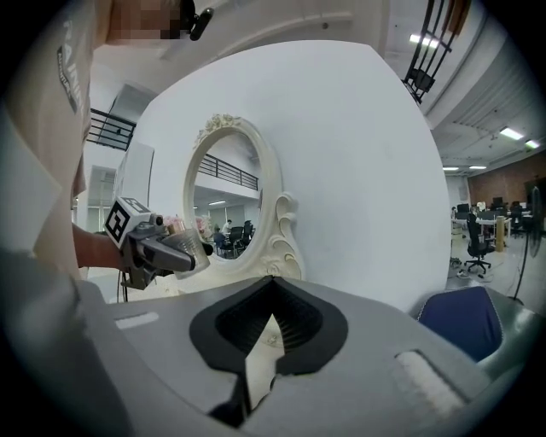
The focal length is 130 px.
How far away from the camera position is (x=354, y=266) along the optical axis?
1.118 ft

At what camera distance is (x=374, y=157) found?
1.057 feet

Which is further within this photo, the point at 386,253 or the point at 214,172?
the point at 214,172

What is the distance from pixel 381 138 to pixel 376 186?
169 mm

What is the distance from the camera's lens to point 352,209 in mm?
347

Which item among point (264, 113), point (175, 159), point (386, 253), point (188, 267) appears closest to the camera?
point (188, 267)

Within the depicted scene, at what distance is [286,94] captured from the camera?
0.411 m

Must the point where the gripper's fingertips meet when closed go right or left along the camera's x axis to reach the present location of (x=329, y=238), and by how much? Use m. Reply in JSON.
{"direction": "right", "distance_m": 0.174}

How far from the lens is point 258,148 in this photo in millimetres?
407

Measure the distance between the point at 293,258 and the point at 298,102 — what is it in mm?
555

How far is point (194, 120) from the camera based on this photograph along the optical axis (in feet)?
2.048

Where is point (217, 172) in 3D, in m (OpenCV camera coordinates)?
(-0.269, -0.197, 0.566)

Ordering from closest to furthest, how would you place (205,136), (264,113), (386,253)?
1. (386,253)
2. (264,113)
3. (205,136)

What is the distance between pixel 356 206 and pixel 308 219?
0.491 ft

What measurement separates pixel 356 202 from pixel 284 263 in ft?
0.922

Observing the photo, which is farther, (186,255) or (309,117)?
(309,117)

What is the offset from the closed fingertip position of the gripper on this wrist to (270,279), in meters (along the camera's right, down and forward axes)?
(0.004, 0.001, -0.006)

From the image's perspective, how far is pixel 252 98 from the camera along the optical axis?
0.467m

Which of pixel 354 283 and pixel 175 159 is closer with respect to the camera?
pixel 354 283

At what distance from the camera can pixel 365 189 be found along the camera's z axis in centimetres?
33.4

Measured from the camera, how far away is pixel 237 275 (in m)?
0.443

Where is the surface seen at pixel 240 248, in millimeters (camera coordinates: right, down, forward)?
(-124, 125, 454)

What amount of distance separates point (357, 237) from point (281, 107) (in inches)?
21.17

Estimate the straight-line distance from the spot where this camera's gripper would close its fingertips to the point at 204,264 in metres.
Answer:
0.133

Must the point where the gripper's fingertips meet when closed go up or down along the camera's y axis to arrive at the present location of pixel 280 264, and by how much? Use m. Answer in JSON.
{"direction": "down", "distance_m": 0.098}

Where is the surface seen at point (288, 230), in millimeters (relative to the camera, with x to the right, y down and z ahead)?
(44, 46, 381)

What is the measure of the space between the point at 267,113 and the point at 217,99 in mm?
402
